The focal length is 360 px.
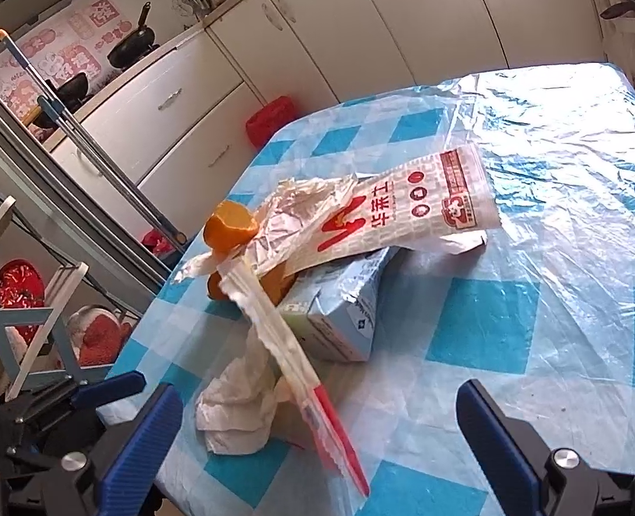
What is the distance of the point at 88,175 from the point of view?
1.053 m

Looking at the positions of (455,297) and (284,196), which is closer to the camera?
(455,297)

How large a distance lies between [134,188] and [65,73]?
1.226m

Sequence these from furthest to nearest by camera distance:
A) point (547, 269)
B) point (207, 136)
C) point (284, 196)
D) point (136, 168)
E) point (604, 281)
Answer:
point (207, 136), point (136, 168), point (284, 196), point (547, 269), point (604, 281)

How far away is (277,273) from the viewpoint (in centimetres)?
23.2

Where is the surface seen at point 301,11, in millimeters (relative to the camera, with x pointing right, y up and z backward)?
(-62, 958, -1149)

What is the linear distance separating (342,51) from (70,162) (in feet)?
3.538

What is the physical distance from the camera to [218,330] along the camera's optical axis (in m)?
0.295

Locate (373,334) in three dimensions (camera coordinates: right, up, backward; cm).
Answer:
(3.4, -4.5, -20.9)

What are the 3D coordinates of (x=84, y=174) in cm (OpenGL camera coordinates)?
(-81.0, 30.9, -104.0)

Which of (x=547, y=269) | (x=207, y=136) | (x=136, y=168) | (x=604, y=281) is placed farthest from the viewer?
(x=207, y=136)

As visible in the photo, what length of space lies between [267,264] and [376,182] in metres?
0.090

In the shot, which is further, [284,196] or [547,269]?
[284,196]

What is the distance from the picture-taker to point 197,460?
20.5 centimetres

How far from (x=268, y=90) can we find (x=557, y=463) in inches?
68.08

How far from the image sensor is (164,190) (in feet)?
4.224

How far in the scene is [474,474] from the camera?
0.123 meters

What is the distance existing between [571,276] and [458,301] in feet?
0.226

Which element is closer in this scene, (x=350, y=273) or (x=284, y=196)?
(x=350, y=273)

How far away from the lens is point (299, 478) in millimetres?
164

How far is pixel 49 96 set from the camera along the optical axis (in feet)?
2.019

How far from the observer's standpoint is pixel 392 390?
0.579 feet

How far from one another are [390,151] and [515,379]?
0.260m
